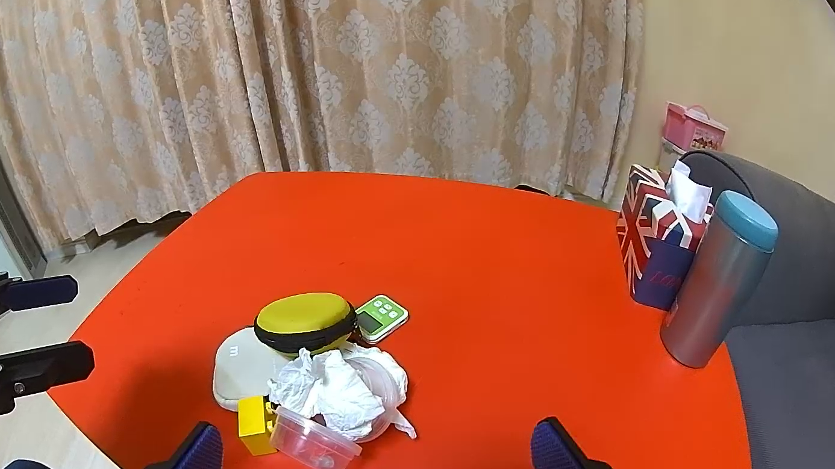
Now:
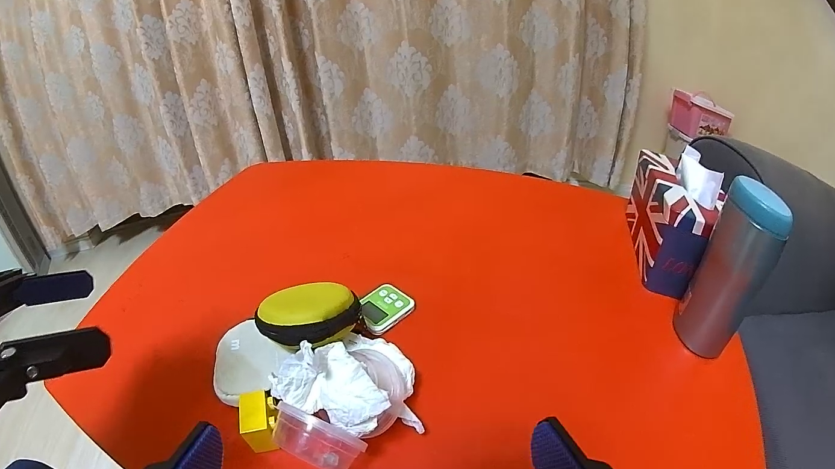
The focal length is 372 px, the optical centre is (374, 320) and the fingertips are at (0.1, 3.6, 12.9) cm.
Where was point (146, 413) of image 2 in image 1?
[144, 416]
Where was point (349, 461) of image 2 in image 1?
[344, 464]
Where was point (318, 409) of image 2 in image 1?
[316, 414]
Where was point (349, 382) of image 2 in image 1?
[345, 389]
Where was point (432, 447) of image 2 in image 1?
[424, 451]
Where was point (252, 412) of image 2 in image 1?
[251, 416]
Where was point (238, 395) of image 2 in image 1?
[237, 399]
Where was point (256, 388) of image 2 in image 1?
[255, 393]
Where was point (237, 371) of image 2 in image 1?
[236, 376]
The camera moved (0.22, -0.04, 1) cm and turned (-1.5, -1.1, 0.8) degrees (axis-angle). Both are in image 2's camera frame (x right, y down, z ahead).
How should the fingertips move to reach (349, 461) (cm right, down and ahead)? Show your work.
Same point in image 1: (344, 464)
Lens distortion: small
With the camera's turn undone = (344, 464) rotated by (1.5, 1.1, -0.8) degrees = (353, 453)
Shift in y = 453 − 461 = -8 px, too small to triangulate
Depth ≈ 20.6 cm
Right of the camera ≈ -1.5 cm
Down from the camera ≈ 8.3 cm
Offset = (right, down, depth) − fingertips = (-1.5, 8.3, 20.6) − (0.1, 3.6, 12.9) = (-1.6, 4.7, 7.7) cm
Would the fingertips close on that exact spot? no
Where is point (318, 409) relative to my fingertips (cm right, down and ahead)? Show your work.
Same point in image 1: (316, 414)
Lens distortion: small
With the camera's turn undone = (316, 414) rotated by (1.5, 1.1, -0.8) degrees = (325, 404)
Shift in x = 325 − 318 = 7 px, too small to triangulate
Depth ≈ 21.1 cm
Right of the camera ≈ -3.3 cm
Down from the camera ≈ 5.2 cm
Offset = (right, down, depth) − fingertips = (-3.3, 5.2, 21.1) − (0.1, 3.6, 12.9) = (-3.4, 1.6, 8.2) cm
Would the fingertips close on that exact spot? no
